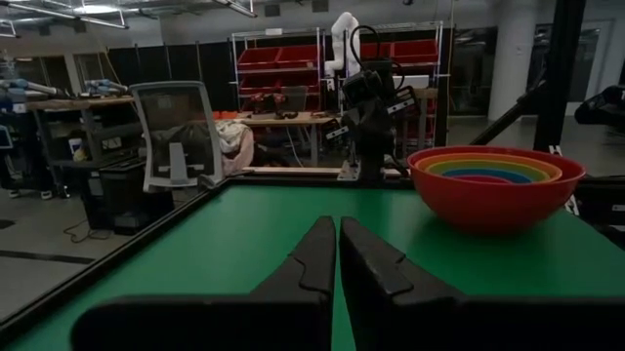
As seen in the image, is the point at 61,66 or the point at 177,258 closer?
the point at 177,258

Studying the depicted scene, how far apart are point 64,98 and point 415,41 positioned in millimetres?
4279

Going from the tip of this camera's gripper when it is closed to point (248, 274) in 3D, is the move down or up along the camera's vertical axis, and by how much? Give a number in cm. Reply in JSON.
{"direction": "down", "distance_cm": 11.6}

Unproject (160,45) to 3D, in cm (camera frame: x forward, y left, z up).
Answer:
(478.8, 235.8, 204.3)

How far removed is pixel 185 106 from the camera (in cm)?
200.6

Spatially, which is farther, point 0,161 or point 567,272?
point 0,161

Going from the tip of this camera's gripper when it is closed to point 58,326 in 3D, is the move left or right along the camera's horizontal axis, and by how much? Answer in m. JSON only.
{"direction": "left", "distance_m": 0.304}

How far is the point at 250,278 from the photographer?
1.431ft

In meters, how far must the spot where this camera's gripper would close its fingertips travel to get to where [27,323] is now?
0.440

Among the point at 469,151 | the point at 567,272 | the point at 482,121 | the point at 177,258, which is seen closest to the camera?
the point at 567,272

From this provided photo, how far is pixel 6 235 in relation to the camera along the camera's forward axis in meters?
2.661

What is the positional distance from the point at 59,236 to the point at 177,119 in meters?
1.631

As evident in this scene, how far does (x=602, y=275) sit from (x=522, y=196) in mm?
134

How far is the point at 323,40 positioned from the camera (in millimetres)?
3913

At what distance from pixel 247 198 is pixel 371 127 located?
1.133ft

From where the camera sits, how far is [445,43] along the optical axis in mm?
4390

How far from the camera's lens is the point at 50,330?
353mm

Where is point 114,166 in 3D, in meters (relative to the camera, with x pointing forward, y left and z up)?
(2.552, 1.630, 0.104)

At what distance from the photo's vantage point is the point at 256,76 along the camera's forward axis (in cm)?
384.6

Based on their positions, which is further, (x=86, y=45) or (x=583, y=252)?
(x=86, y=45)

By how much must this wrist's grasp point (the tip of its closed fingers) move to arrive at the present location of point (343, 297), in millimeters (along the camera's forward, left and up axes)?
(276, -24, -126)

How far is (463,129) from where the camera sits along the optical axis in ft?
15.115

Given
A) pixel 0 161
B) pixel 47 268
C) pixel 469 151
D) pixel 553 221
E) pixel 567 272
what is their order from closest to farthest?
1. pixel 567 272
2. pixel 553 221
3. pixel 469 151
4. pixel 47 268
5. pixel 0 161

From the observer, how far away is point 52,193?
358.1 centimetres

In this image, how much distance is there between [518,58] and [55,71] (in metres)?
6.930

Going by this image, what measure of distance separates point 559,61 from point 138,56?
5.453m

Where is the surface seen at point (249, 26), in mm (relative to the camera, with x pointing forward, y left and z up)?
(4716, 984, 2285)
